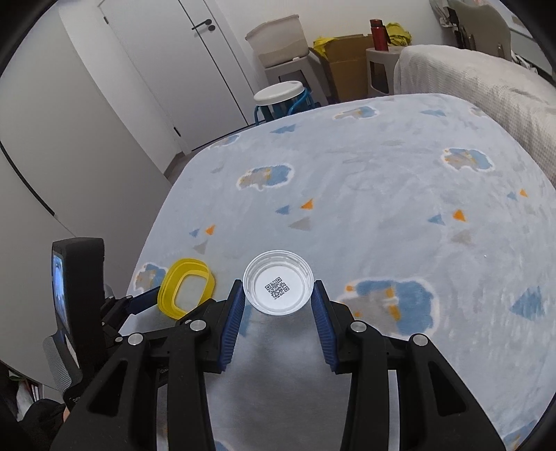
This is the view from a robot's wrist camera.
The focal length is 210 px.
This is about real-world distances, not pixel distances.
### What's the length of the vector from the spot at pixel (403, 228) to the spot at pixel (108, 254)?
I get 83.6 centimeters.

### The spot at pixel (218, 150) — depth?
Close to 43.9 centimeters.

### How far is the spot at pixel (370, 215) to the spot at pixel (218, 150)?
roughly 36.8 centimeters

